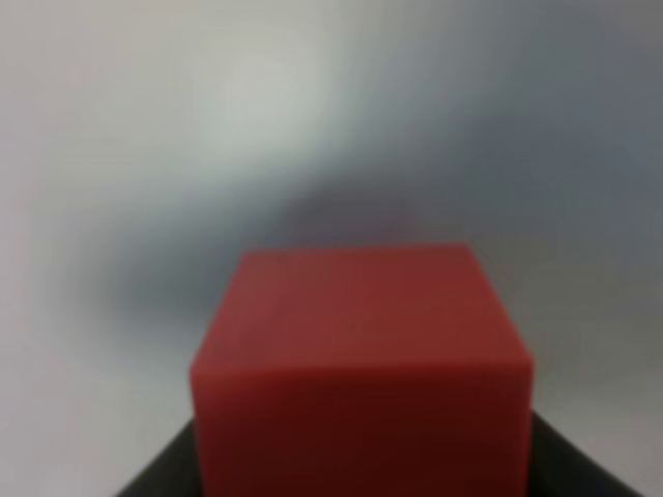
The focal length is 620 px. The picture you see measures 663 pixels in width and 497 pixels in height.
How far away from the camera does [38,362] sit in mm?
150

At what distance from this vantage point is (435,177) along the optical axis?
0.12m

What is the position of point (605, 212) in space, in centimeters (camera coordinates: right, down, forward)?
(5.2, -0.7, 11.9)

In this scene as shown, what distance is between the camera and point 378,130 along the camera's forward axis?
0.12 m

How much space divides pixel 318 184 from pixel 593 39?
2.17 inches

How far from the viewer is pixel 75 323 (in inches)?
5.69

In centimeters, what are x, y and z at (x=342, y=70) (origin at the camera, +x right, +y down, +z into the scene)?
(0.2, -3.4, 11.6)

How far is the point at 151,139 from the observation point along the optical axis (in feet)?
0.41

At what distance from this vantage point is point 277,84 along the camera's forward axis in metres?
0.12

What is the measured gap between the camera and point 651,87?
0.360 feet

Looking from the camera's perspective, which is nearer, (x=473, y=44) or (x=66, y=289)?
(x=473, y=44)

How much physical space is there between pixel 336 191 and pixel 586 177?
0.154 feet

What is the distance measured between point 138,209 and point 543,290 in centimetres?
8.5

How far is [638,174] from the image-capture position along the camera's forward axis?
0.380 feet

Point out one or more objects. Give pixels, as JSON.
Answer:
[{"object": "red cube", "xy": [361, 362]}]

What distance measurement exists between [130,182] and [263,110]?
0.107 feet

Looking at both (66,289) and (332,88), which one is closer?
(332,88)
